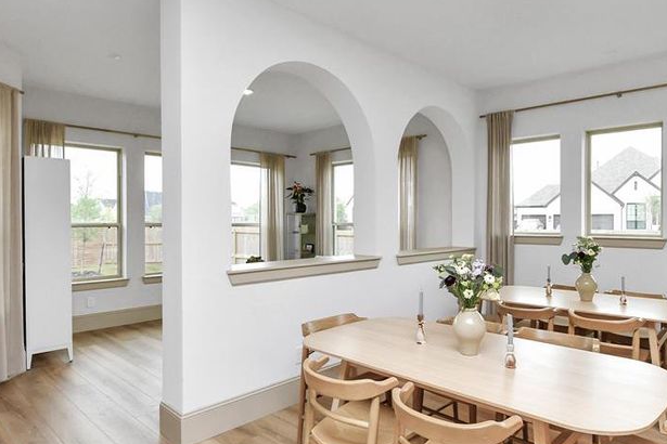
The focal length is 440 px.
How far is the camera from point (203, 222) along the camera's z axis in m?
3.02

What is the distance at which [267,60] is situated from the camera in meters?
3.31

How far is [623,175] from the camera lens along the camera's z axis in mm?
4443

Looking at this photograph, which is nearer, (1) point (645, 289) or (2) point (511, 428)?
(2) point (511, 428)

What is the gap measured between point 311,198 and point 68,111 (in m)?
3.76

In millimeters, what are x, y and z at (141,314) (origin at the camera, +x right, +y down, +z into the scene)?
(-2642, 1284, 6578)

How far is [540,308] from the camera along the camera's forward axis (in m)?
3.49

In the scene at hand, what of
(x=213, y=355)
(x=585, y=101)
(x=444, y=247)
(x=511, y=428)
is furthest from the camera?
(x=444, y=247)

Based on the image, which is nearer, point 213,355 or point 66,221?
point 213,355

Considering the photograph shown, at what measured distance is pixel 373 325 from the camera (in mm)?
2925

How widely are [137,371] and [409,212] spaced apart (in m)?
3.69

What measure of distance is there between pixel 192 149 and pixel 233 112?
43 cm

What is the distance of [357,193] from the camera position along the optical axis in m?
4.24

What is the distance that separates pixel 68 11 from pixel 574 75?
484cm

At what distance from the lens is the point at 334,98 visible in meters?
4.05

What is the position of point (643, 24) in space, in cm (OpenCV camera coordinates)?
(259, -165, 341)

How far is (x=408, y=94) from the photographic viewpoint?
446 cm

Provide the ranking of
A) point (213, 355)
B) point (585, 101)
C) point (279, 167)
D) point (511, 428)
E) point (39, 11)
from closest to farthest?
point (511, 428), point (213, 355), point (39, 11), point (585, 101), point (279, 167)

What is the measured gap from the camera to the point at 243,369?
3.26 metres

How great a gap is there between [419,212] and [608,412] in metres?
4.84

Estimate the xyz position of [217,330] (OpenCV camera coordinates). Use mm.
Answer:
(-759, 724, 3099)

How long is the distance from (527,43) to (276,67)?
2.33 meters

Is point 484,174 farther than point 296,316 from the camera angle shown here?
Yes
